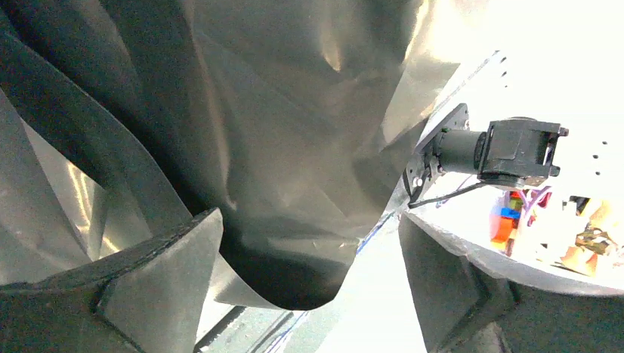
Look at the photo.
Estimate depth: the surface at (603, 48).
about 543mm

How do the surface at (100, 127) and the surface at (483, 255) compare, which is closer to the camera?
the surface at (483, 255)

Please tell me the depth of the surface at (514, 297) as seen from the camera.
about 62mm

